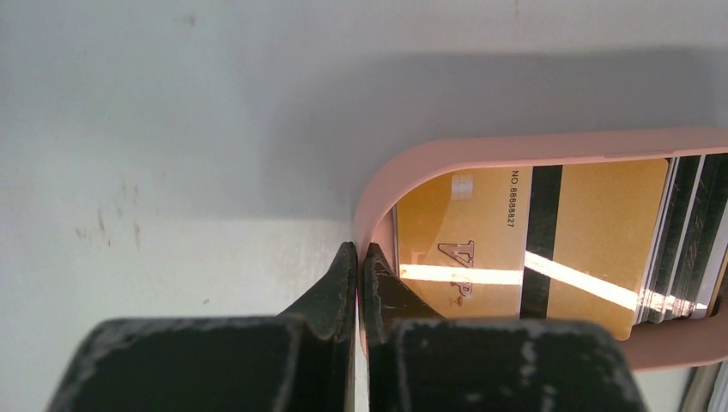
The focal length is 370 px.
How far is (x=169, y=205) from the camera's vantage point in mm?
152

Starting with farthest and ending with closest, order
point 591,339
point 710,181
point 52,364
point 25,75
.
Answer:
point 52,364 > point 710,181 > point 25,75 > point 591,339

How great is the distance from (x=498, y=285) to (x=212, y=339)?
0.143 metres

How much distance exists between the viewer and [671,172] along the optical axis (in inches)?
5.83

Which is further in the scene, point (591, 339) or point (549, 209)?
point (549, 209)

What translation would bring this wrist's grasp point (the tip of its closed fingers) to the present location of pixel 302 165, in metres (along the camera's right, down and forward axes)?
(-0.025, -0.035, 0.004)

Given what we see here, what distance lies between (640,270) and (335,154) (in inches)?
5.47

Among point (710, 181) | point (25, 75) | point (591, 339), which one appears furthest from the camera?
point (710, 181)

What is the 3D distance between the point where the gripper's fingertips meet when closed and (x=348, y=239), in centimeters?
2.0

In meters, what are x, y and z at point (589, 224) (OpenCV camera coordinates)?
(0.091, 0.007, 0.149)

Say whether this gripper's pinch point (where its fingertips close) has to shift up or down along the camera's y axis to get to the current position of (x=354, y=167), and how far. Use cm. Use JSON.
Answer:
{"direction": "up", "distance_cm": 3.4}

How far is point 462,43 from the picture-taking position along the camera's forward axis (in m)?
0.143

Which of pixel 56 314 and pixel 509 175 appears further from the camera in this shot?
pixel 56 314

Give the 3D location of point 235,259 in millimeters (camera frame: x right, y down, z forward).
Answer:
(-58, 23, 165)

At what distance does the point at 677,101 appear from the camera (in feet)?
0.539

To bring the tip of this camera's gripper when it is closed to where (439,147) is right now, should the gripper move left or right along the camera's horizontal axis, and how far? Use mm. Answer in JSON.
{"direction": "right", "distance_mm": 31}

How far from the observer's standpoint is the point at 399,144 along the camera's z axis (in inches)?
6.11

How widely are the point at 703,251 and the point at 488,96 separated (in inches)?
4.71

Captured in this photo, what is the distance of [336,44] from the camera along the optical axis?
0.452ft

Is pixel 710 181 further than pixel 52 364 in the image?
No

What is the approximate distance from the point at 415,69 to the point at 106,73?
0.372ft

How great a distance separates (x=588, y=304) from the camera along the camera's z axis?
0.525 ft

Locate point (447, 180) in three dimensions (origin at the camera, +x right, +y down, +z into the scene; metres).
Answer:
(0.031, -0.010, 0.141)

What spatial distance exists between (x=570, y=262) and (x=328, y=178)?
108 mm

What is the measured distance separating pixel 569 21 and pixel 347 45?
0.293 ft

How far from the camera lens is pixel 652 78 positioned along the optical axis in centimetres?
15.9

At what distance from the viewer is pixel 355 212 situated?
0.164 metres
